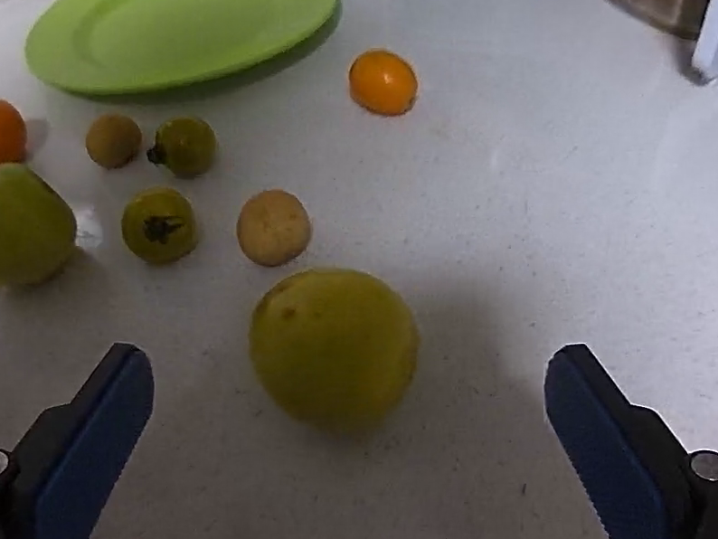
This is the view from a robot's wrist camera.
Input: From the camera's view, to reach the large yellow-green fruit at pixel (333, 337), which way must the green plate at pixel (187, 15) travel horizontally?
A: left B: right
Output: B
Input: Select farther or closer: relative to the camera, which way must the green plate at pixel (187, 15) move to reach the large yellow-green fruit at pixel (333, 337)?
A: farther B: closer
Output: B
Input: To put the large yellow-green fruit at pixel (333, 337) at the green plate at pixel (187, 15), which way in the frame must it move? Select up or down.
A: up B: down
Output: A
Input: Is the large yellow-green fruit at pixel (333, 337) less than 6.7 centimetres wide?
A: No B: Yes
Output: B
